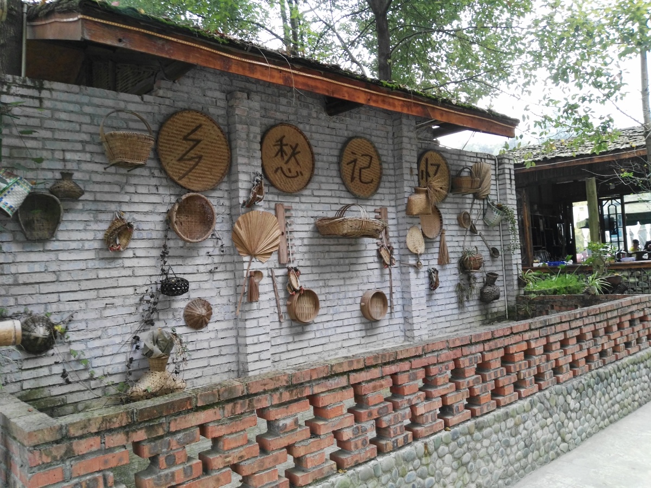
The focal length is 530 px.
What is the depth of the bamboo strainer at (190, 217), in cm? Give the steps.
Edges: (192, 192), (192, 242)
Actual size: about 38.9 cm
Size in the image = 242 - 192 = 50 px
Depth = focal length * actual size / size in the image = 530 * 38.9 / 50 = 412.3 cm
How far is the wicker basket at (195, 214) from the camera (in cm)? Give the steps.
Edges: (192, 192), (192, 242)
Actual size: about 38.9 cm
Size in the image = 242 - 192 = 50 px
Depth = focal length * actual size / size in the image = 530 * 38.9 / 50 = 412.3 cm
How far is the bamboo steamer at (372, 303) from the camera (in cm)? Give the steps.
Edges: (374, 289), (374, 321)
Actual size: about 32.2 cm
Size in the image = 321 - 289 = 32 px
Depth = focal length * actual size / size in the image = 530 * 32.2 / 32 = 533.3 cm
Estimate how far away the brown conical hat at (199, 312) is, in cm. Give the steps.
Edges: (197, 298), (197, 330)
Actual size: about 24.8 cm
Size in the image = 330 - 298 = 32 px
Depth = focal length * actual size / size in the image = 530 * 24.8 / 32 = 410.8 cm
